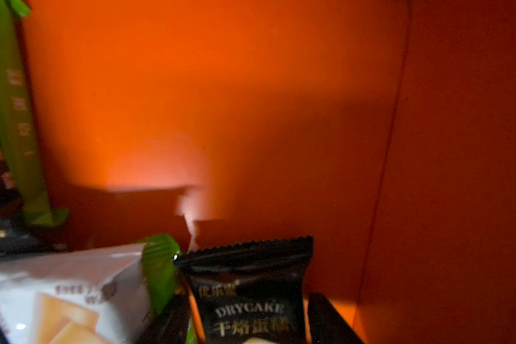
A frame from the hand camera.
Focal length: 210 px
Relative to the gripper, the white packet seen at <63, 311> is on the left.
The gap from the gripper tips to the black cookie packet seen at <251, 311> is around 0.008 meters.
